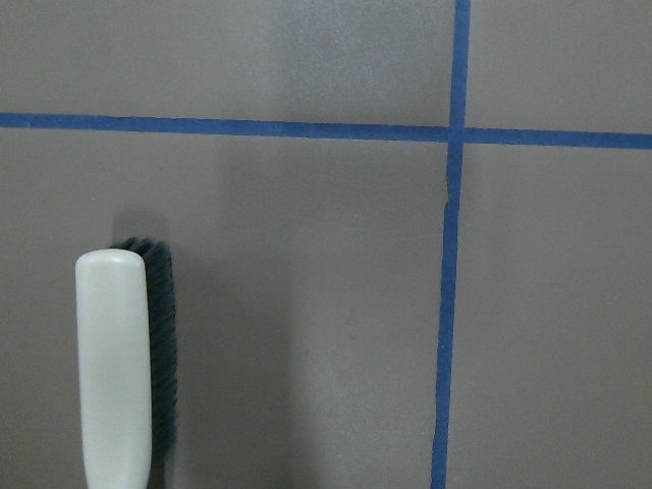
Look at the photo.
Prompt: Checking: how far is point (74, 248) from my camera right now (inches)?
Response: 12.7 inches

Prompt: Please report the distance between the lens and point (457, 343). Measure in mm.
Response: 319 millimeters

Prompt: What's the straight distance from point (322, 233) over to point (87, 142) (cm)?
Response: 17.1 centimeters

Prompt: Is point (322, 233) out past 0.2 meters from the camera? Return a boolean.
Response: true

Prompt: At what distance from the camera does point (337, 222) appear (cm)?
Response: 31.7 centimeters

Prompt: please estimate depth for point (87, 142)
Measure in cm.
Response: 31.8 centimeters

